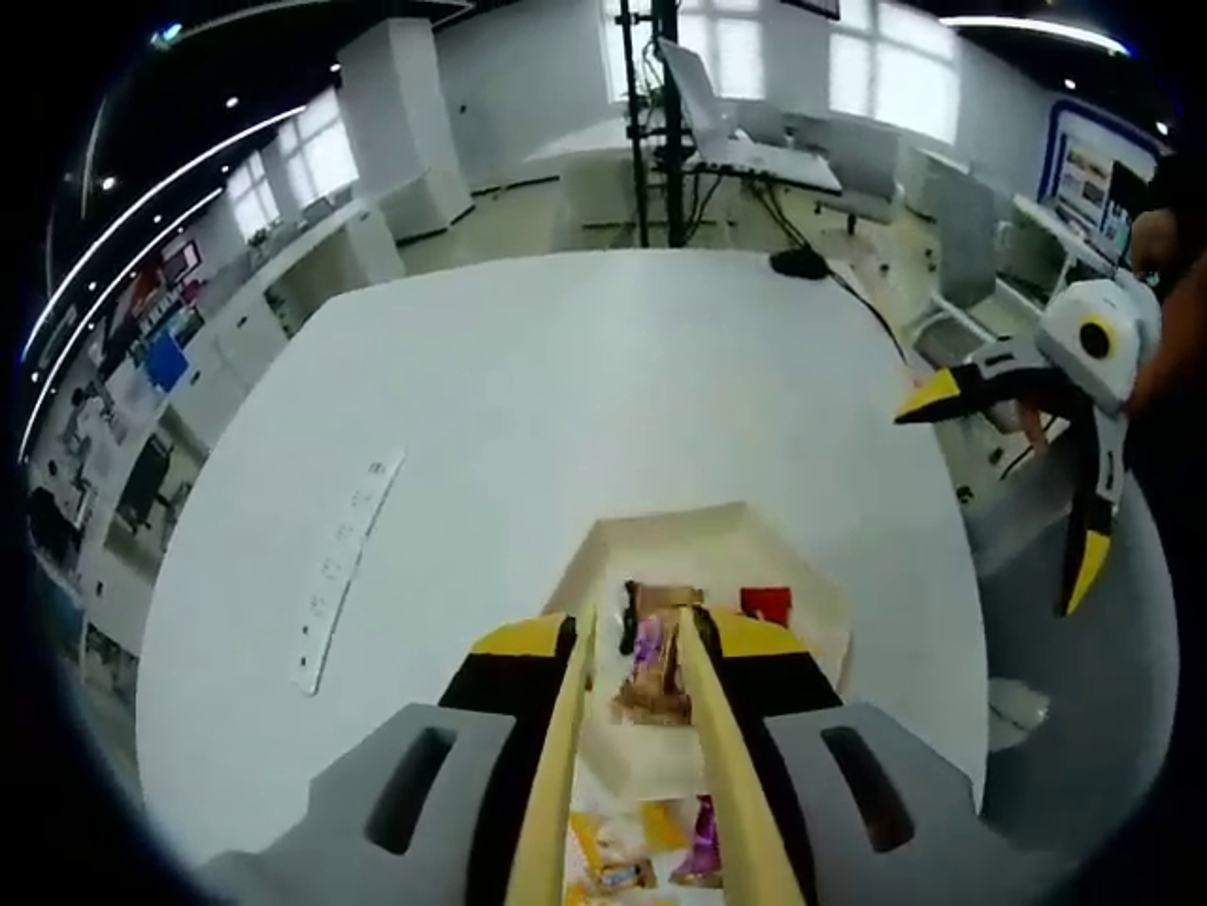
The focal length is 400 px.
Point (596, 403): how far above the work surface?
roughly 0.000 metres
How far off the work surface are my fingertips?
roughly 0.157 metres
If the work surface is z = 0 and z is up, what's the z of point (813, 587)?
roughly 0.020 metres
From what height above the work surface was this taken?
roughly 0.285 metres
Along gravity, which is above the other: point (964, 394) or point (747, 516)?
point (964, 394)
